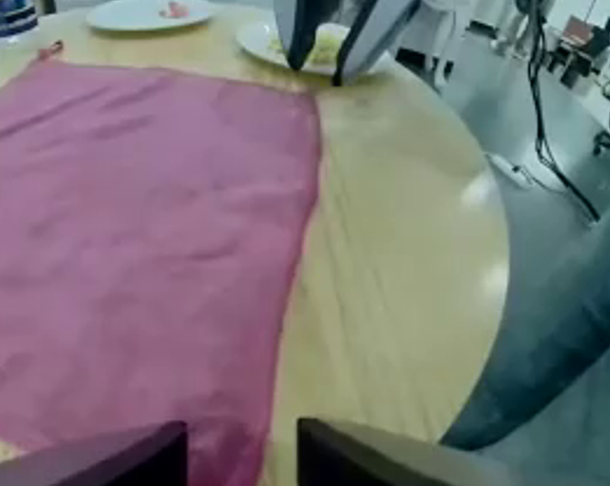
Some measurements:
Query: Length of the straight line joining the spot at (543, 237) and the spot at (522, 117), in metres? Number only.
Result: 1.339
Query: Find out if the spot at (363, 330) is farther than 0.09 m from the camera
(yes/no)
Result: yes
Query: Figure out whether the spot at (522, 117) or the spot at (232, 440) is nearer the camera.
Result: spot at (232, 440)
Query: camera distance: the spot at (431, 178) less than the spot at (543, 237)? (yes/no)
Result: yes
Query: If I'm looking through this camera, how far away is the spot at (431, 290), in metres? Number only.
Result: 0.170
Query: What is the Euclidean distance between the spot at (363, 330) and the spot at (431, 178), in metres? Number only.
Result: 0.127
